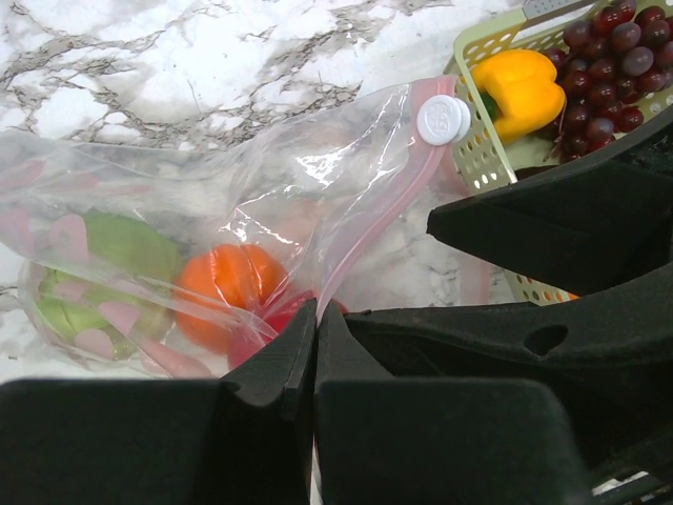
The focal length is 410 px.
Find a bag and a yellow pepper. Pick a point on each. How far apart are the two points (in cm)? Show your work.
Bag: pixel (174, 258), depth ≈ 30.7 cm
Yellow pepper: pixel (517, 76), depth ≈ 31.1 cm
Gap across the image ≈ 29.4 cm
Depth gap = 31.1 - 30.7 = 0.4 cm
Distance = √(gap across the image² + depth gap²) = √(29.4² + 0.4²) = 29.4 cm
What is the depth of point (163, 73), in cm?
34.9
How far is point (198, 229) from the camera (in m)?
0.341
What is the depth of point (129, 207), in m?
0.327
